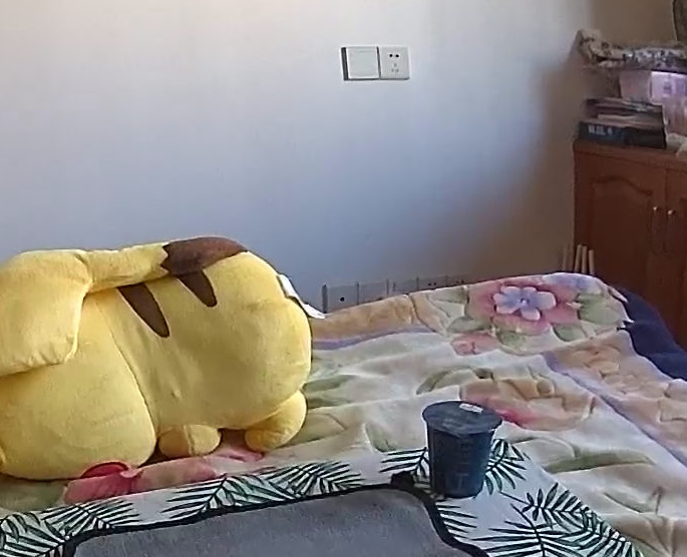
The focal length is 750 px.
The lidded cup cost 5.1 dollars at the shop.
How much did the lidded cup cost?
The lidded cup cost 5.1 dollars.
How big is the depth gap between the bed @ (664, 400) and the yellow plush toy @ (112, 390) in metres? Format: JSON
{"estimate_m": 0.2}
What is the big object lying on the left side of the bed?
A plush toy
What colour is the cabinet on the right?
The cabinet is reddish brown.
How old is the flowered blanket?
I can't tell the blanket's age from the photo.
